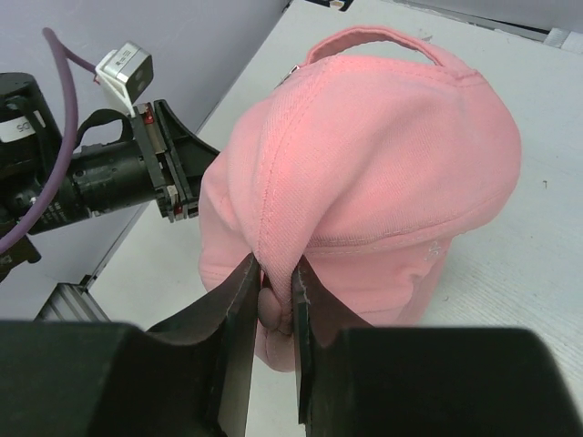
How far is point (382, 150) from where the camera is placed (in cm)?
12.9

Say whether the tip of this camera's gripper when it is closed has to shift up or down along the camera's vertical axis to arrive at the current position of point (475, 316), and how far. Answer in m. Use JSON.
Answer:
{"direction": "down", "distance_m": 0.090}

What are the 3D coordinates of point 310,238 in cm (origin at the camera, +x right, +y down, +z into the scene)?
(0.6, 0.5, 12.6)

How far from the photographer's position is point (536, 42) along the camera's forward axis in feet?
1.559

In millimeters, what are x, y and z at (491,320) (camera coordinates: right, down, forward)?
(226, 109, 401)

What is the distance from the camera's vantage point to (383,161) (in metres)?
0.130

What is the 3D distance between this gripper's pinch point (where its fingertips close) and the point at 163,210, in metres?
0.205

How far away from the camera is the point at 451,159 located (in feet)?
0.462

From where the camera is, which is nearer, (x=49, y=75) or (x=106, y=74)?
(x=106, y=74)

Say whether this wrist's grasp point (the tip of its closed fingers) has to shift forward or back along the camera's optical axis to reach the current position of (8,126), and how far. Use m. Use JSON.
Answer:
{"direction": "forward", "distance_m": 0.087}

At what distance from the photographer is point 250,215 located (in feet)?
0.409

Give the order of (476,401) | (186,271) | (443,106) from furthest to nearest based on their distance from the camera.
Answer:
(186,271) > (443,106) > (476,401)

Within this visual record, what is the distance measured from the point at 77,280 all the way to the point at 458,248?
68.4 cm

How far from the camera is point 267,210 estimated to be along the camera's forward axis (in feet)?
0.395

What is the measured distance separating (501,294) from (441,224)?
12.90 inches

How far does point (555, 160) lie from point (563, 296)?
159 millimetres

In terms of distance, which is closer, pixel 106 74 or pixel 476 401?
pixel 476 401

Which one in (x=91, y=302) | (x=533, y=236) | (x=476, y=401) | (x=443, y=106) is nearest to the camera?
(x=476, y=401)

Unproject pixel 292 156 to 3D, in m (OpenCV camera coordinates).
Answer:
(0.000, -0.022, 0.117)

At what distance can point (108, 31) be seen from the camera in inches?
19.55

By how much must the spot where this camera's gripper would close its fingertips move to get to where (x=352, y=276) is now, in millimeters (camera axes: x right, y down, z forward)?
(32, 6, 4)

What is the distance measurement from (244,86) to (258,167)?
573 millimetres

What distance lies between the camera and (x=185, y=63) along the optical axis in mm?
609

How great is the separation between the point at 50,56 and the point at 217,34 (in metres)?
0.271

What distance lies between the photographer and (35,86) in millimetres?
246

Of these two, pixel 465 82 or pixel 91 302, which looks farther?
pixel 91 302

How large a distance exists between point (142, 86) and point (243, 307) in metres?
0.318
